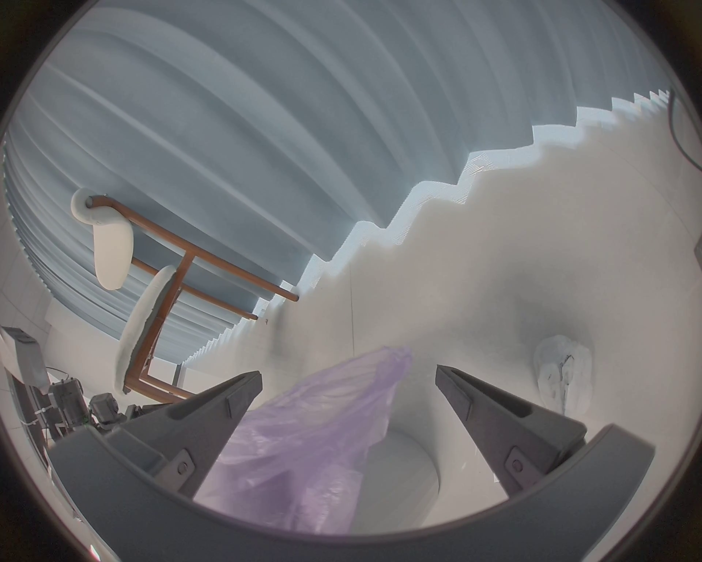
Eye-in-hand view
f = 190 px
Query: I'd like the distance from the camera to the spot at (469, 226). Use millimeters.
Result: 364 millimeters.
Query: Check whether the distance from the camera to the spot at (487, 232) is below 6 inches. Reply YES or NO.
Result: NO.
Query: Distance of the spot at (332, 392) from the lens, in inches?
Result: 14.9 inches.
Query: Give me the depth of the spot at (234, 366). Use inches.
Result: 33.3 inches.
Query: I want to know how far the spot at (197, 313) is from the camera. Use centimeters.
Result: 85.9 centimeters.
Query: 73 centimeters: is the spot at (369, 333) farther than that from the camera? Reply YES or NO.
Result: NO.
